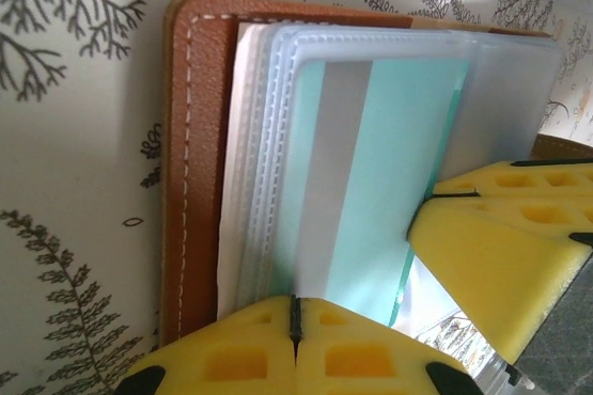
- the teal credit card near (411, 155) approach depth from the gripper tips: 2.7 centimeters
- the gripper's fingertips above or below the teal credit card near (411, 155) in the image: Below
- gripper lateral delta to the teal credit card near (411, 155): Right 3.0 centimeters
